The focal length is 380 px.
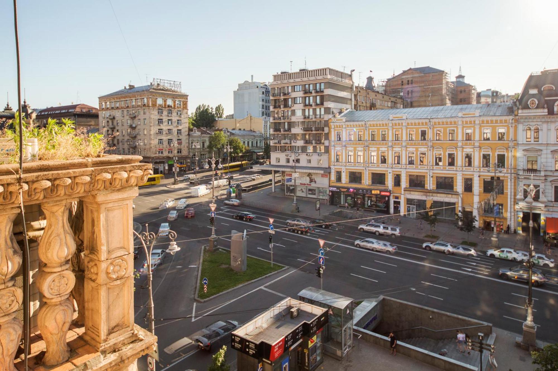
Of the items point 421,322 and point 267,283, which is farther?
point 267,283

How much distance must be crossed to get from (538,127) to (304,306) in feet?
119

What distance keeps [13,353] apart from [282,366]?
13235mm

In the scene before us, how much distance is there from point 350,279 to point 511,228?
24.3 metres

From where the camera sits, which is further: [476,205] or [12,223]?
[476,205]

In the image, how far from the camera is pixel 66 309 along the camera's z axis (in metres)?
5.17

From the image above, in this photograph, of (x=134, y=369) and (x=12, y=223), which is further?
(x=134, y=369)

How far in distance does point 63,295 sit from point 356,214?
4738 cm

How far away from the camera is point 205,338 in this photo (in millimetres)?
20781

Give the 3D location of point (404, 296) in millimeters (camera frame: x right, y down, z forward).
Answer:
(8719, 7776, 26797)

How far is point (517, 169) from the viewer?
4222cm

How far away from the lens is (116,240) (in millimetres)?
5672

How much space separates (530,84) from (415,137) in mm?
13355

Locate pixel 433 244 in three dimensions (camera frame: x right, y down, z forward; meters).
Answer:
(15.26, 5.83, 37.94)

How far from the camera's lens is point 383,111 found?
55.7 metres

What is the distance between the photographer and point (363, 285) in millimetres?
28875

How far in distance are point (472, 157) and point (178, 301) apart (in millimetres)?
37042

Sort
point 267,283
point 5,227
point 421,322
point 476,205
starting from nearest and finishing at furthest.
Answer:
point 5,227 < point 421,322 < point 267,283 < point 476,205

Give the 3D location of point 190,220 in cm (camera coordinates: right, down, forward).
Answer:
(-1141, 447, 4969)

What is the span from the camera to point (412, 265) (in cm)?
3344

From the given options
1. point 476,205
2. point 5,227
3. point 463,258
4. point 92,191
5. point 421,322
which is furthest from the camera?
point 476,205

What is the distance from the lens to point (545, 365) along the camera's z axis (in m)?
14.1

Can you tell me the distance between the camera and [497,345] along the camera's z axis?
66.0 ft
